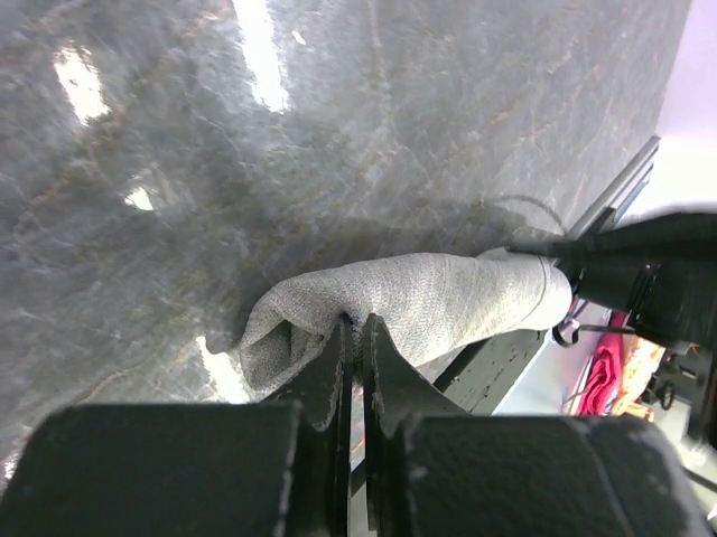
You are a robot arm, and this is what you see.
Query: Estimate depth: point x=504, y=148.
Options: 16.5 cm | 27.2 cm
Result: 27.2 cm
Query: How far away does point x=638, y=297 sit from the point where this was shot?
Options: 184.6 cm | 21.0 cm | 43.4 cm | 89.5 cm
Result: 43.4 cm
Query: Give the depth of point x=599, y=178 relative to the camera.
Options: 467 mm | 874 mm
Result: 467 mm
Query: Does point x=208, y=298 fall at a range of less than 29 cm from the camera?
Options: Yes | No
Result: Yes
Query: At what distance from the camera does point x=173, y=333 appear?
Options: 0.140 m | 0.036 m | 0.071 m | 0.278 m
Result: 0.140 m
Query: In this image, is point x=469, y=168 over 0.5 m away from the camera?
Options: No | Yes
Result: No
